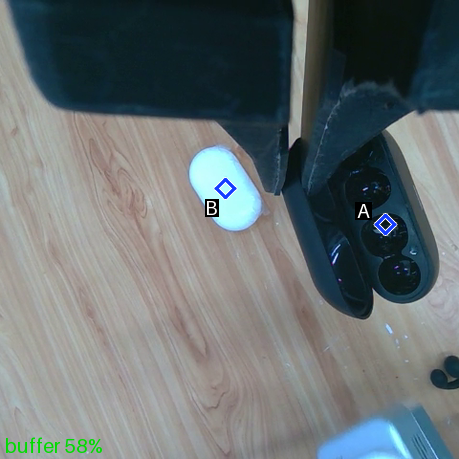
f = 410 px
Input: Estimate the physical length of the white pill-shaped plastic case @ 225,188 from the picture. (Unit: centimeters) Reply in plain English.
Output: Somewhere around 6.7 cm.
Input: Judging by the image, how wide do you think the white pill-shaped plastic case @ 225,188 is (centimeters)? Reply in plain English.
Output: The white pill-shaped plastic case @ 225,188: about 4.0 cm.
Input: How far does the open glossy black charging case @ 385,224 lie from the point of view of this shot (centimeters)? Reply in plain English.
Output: Around 14.0 cm.
